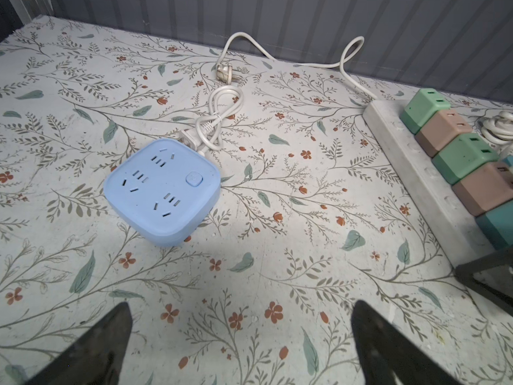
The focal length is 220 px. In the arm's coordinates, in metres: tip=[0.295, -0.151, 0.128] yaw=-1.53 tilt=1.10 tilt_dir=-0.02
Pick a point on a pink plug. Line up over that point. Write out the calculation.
Pink plug: at (484, 188)
Going straight down, the gripper lands at: (220, 339)
Offset right in the picture: about 0.284 m
Offset up in the picture: about 0.129 m
Picture right, in the arm's axes = (cos(yaw), sin(yaw)) = (cos(-1.53), sin(-1.53)) = (0.041, -0.999)
Picture up, in the arm's axes = (-sin(yaw), cos(yaw)) = (0.999, 0.041)
Move = offset right * picture right + offset up * picture up = 0.284 * (0.041, -0.999) + 0.129 * (0.999, 0.041) = (0.141, -0.278) m
Goal = tip + move = (0.295, -0.151) + (0.141, -0.278) = (0.436, -0.429) m
Distance to move = sqrt(0.141^2 + (-0.278)^2) = 0.312 m
Lined up before the move (within 0.02 m)? 0.312 >= 0.02, so no
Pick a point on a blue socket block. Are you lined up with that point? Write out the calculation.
Blue socket block: at (162, 195)
Going straight down, the gripper lands at: (220, 339)
Offset right in the picture: about -0.065 m
Offset up in the picture: about 0.110 m
Picture right, in the arm's axes = (cos(yaw), sin(yaw)) = (cos(-1.53), sin(-1.53)) = (0.041, -0.999)
Picture up, in the arm's axes = (-sin(yaw), cos(yaw)) = (0.999, 0.041)
Move = offset right * picture right + offset up * picture up = -0.065 * (0.041, -0.999) + 0.110 * (0.999, 0.041) = (0.107, 0.069) m
Goal = tip + move = (0.295, -0.151) + (0.107, 0.069) = (0.402, -0.082) m
Distance to move = sqrt(0.107^2 + 0.069^2) = 0.127 m
Lined up (within 0.02 m)? 0.127 >= 0.02, so no
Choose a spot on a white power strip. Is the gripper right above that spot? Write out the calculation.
White power strip: at (413, 178)
Going straight down, the gripper lands at: (220, 339)
Offset right in the picture: about 0.248 m
Offset up in the picture: about 0.168 m
Picture right, in the arm's axes = (cos(yaw), sin(yaw)) = (cos(-1.53), sin(-1.53)) = (0.041, -0.999)
Picture up, in the arm's axes = (-sin(yaw), cos(yaw)) = (0.999, 0.041)
Move = offset right * picture right + offset up * picture up = 0.248 * (0.041, -0.999) + 0.168 * (0.999, 0.041) = (0.178, -0.241) m
Goal = tip + move = (0.295, -0.151) + (0.178, -0.241) = (0.473, -0.392) m
Distance to move = sqrt(0.178^2 + (-0.241)^2) = 0.300 m
Lined up (within 0.02 m)? 0.300 >= 0.02, so no
